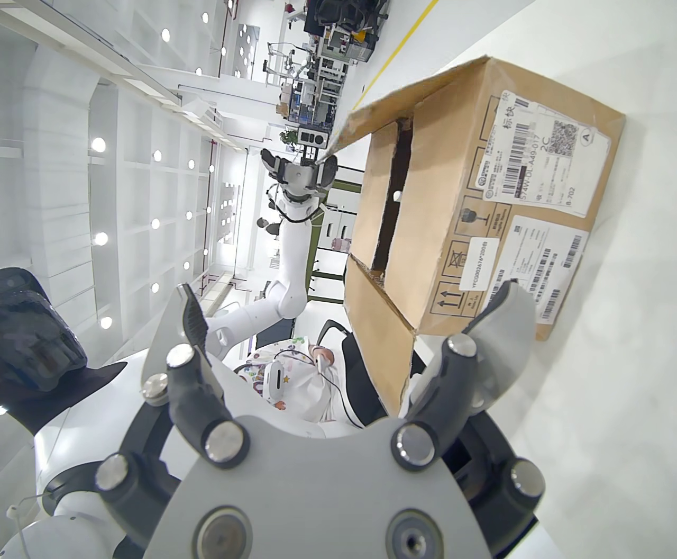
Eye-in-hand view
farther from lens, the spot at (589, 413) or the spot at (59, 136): The spot at (59, 136).
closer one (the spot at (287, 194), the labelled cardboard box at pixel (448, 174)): The labelled cardboard box at pixel (448, 174).
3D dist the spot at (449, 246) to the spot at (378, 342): 0.174 m.
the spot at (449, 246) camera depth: 0.213 m.
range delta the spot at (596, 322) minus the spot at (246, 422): 0.152 m.
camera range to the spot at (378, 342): 0.335 m.
